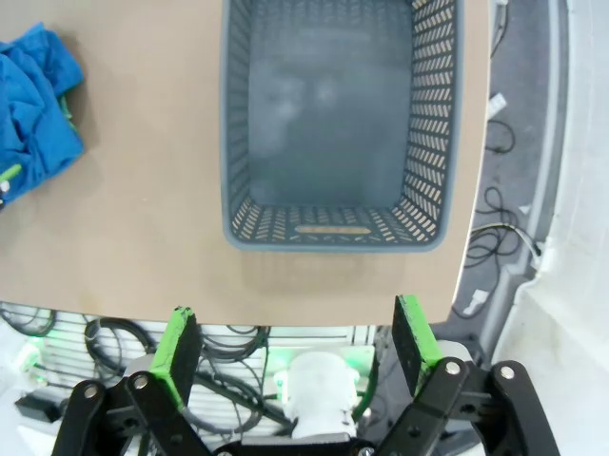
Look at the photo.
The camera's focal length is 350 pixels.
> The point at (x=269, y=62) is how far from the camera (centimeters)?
39.1 cm
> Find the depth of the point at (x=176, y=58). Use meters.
0.384 m
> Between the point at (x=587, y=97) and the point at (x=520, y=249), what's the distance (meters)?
0.835 m
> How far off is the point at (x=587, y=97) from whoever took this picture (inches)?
42.4 in
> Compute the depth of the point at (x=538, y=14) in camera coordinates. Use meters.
1.168 m
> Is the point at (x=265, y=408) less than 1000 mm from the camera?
yes
